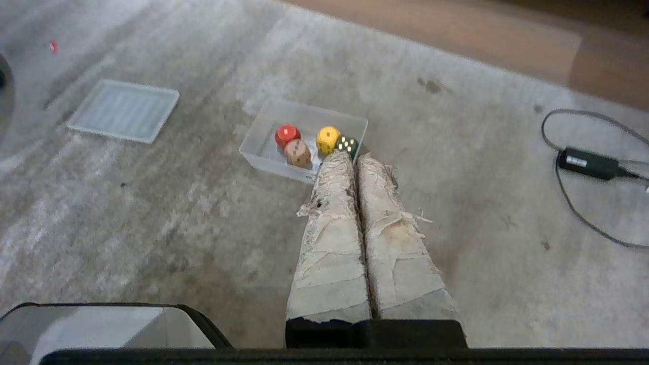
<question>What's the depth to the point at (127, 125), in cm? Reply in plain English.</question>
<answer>The camera sees the point at (127, 125) at a depth of 89.6 cm.</answer>
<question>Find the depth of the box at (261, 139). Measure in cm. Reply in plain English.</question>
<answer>The box at (261, 139) appears at a camera distance of 85.5 cm.</answer>
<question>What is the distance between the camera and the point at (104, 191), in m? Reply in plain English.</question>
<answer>Measured from the camera, the point at (104, 191) is 0.804 m away.</answer>
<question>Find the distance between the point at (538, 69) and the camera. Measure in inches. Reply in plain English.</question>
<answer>From where the picture was taken, the point at (538, 69) is about 36.4 in away.</answer>
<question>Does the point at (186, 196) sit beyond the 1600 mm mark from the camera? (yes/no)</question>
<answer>no</answer>
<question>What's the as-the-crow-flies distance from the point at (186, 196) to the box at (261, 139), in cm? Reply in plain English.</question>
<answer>The real-world distance between the point at (186, 196) and the box at (261, 139) is approximately 23.4 cm.</answer>
